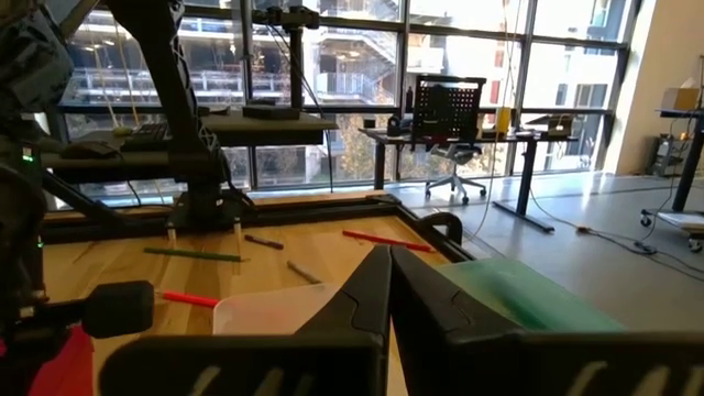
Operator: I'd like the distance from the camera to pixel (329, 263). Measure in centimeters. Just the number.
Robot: 53.3
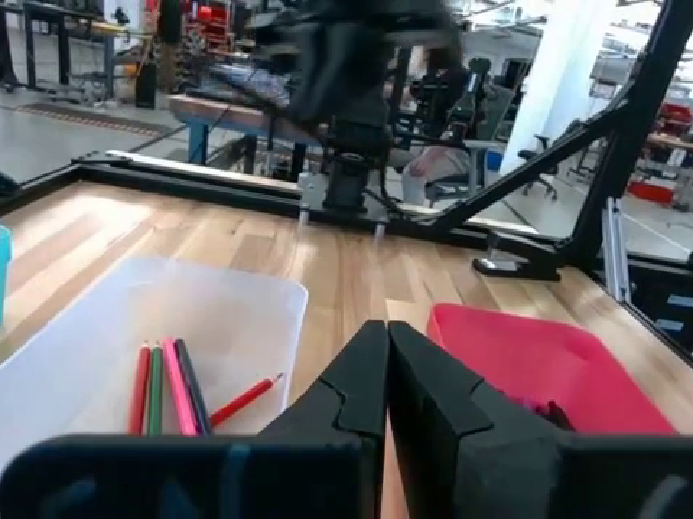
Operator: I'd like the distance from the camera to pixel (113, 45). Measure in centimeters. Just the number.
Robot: 470.4
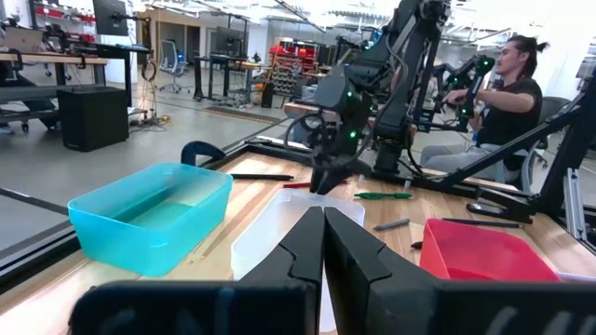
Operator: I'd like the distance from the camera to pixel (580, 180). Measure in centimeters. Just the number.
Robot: 64.0
